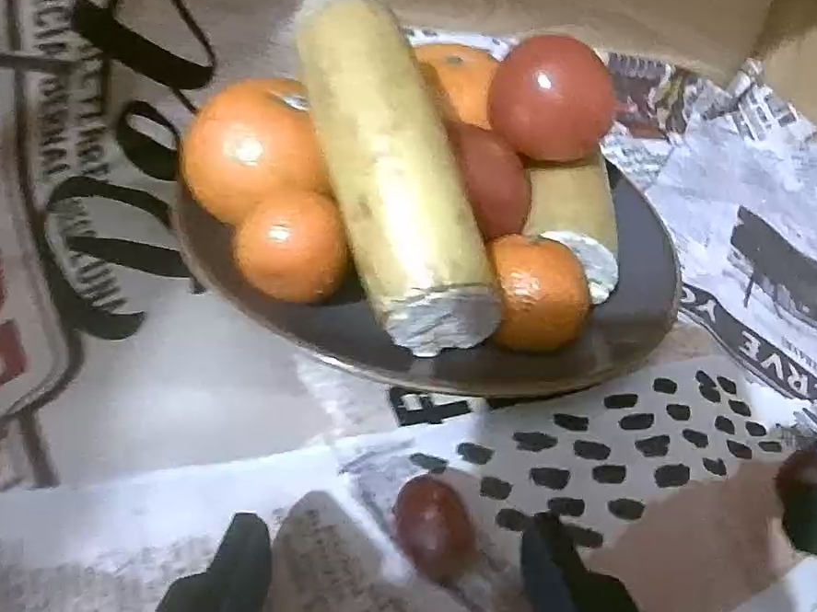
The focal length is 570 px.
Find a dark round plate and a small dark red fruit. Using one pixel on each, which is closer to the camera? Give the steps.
Dark round plate: pixel (339, 329), depth ~ 15.9 cm
Small dark red fruit: pixel (431, 520), depth ~ 12.9 cm
Comparison: 12.9 < 15.9
Answer: small dark red fruit
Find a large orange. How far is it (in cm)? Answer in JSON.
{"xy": [251, 146], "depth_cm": 15.9}
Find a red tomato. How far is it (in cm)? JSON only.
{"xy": [554, 105], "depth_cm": 16.5}
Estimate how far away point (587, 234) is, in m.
0.172
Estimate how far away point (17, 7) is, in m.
0.140
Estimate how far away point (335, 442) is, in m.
0.154
